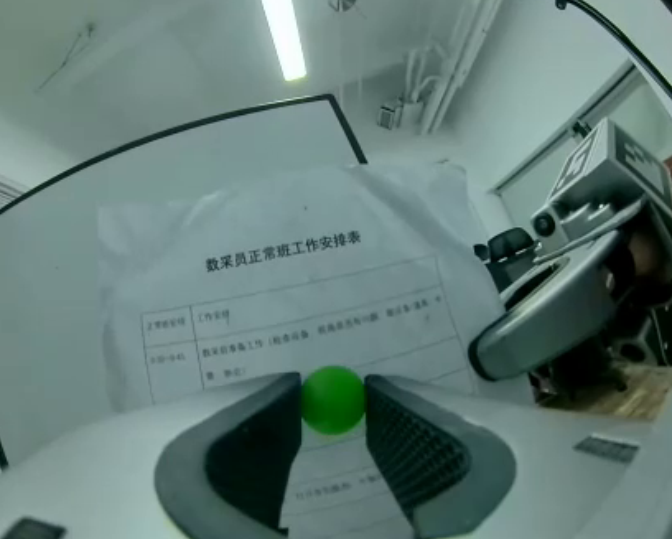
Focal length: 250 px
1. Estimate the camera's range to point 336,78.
241.2 cm
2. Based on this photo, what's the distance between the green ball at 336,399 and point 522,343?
9.2 cm
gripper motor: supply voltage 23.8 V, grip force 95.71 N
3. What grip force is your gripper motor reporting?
95.71 N
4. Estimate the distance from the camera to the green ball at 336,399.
11.5 cm
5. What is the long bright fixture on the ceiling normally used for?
Lighting the room
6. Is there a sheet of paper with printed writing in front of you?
Yes, there is.
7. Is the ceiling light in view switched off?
No, the ceiling light is on.
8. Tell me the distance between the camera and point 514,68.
165.2 cm
